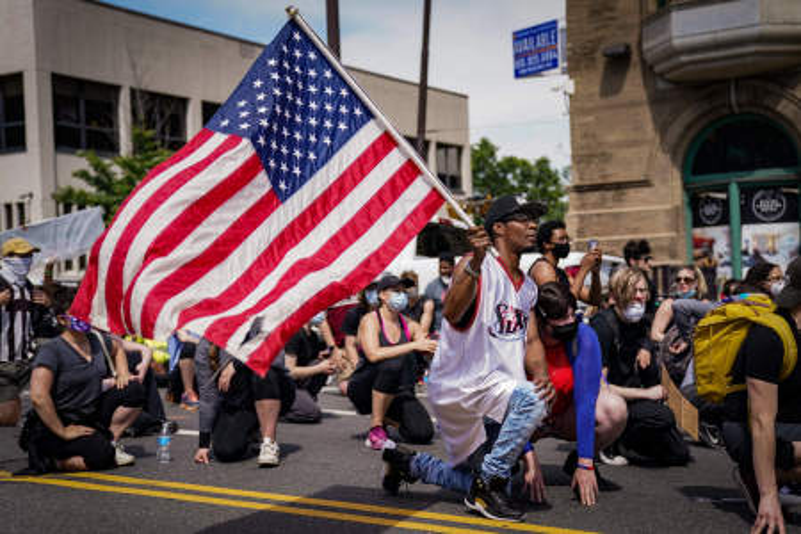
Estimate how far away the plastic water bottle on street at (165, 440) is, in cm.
748.4
